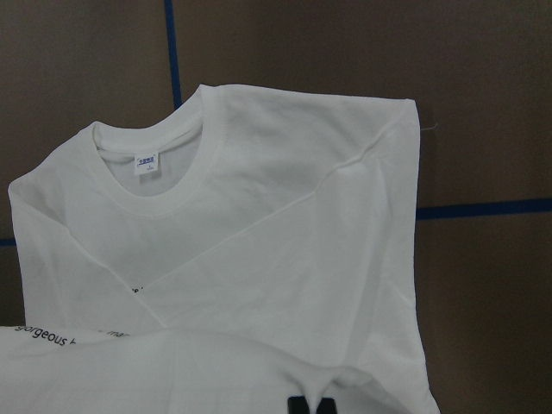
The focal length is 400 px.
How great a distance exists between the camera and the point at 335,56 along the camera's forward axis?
0.350 metres

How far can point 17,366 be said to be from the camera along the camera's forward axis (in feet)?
0.817

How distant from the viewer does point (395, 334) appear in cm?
33.7

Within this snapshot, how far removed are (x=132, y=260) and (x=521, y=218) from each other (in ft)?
1.242

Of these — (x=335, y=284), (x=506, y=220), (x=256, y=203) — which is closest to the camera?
(x=506, y=220)

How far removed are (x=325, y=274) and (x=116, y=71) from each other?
0.320m

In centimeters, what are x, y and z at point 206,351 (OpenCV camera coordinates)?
(-3.9, 8.1, 22.2)

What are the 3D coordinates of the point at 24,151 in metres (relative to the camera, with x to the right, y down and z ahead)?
(-0.323, -0.070, 0.509)

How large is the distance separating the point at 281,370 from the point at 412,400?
0.660 ft

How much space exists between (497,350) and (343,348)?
0.399 ft

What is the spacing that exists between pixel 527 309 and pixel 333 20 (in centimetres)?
28.3

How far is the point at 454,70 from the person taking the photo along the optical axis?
1.031 feet

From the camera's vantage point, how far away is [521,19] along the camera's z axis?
29.5 cm

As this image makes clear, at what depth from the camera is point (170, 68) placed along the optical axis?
41.9 cm

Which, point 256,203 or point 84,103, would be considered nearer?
point 256,203

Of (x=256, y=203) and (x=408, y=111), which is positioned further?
(x=256, y=203)

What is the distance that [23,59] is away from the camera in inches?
19.90

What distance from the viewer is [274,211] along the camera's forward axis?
1.232 ft

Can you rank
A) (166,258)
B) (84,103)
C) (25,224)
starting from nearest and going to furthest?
(166,258)
(84,103)
(25,224)

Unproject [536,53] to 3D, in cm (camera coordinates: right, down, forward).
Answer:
(19.1, -11.3, 29.2)

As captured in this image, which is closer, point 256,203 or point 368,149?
point 368,149

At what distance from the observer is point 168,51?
0.419 metres

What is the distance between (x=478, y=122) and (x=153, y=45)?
0.329m
